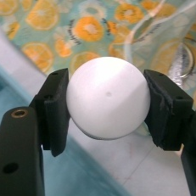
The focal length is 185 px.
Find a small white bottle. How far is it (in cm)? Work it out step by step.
Position in the image: (108, 102)
Edge pixels: (66, 98), (149, 98)
Size in pixels = 149 - 66 = 83 px
Physical size ≈ 3.7 cm
Distance = focal length × physical size / size in pixels = 185 × 3.7 / 83 = 8.2 cm
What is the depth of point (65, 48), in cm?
26.8
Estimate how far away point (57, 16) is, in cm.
27.5
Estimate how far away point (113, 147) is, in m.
0.230
